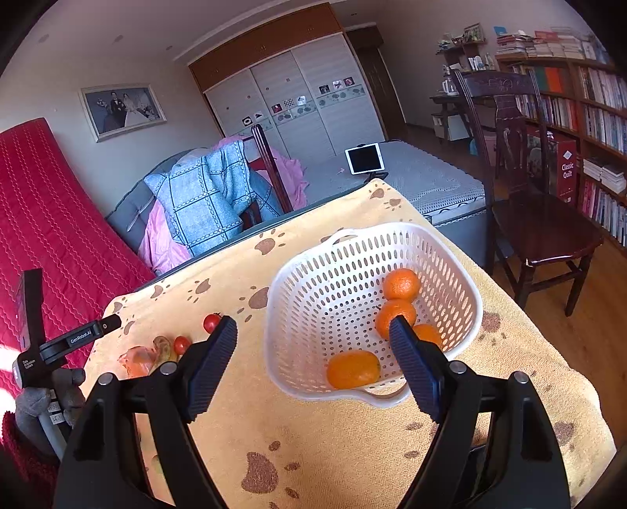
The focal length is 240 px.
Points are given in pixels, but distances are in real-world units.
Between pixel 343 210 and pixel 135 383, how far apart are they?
0.43 metres

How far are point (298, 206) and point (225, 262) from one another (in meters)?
1.12

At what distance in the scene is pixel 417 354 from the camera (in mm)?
80

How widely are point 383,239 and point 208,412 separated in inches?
10.97

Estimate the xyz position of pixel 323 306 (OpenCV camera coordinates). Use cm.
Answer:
(1.5, 5.7, 27.1)

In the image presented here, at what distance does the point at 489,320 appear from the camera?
171 millimetres

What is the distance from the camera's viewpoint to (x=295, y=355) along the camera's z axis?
7.77 inches

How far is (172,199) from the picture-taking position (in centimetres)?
68.9

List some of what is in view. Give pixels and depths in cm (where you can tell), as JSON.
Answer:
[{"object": "tablet", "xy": [363, 157], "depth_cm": 134.7}, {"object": "white perforated basket", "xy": [314, 274], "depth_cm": 26.5}, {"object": "bag", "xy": [135, 360], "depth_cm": 26.1}, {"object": "banana", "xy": [165, 347], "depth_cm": 28.8}, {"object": "tomato", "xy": [212, 322]}]

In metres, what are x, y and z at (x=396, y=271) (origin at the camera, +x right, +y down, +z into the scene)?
(0.085, 0.015, 0.230)

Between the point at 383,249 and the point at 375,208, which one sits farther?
the point at 375,208

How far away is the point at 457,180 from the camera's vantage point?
1.07 meters

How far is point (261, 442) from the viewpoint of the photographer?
0.567 ft

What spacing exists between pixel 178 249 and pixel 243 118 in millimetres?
3000

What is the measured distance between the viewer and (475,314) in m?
0.13

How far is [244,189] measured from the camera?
795mm

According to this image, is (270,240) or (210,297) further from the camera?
(270,240)

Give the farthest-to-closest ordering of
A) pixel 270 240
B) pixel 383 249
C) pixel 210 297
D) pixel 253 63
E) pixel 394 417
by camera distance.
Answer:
pixel 253 63 → pixel 270 240 → pixel 210 297 → pixel 383 249 → pixel 394 417
